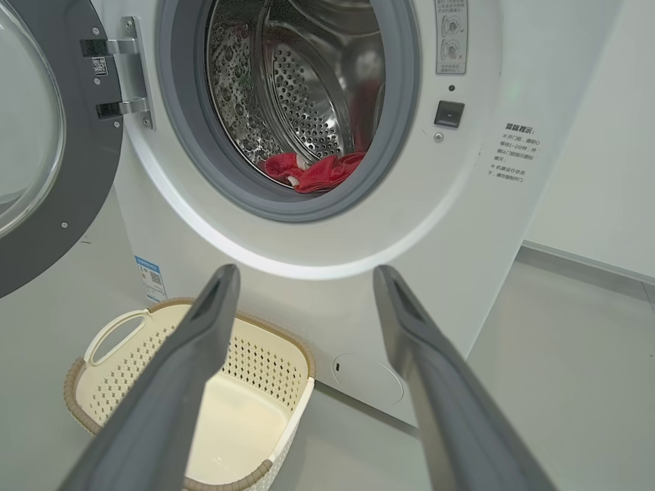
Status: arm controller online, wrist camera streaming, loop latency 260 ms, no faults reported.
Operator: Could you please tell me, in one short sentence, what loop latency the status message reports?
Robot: The reported loop latency is 260 ms.
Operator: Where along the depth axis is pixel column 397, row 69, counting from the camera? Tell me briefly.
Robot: It's about 294 millimetres away.
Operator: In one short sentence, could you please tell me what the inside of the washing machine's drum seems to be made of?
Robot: It seems to be made of shiny metal, probably stainless steel.
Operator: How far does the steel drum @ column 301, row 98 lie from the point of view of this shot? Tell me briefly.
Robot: Around 689 millimetres.
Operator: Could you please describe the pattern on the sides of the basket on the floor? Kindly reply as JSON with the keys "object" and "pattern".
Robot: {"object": "basket", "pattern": "rows of small holes"}
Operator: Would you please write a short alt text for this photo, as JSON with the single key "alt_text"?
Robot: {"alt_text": "A gripper's two grey fingers in front of an open white front-loading washing machine, with a laundry basket on the floor."}
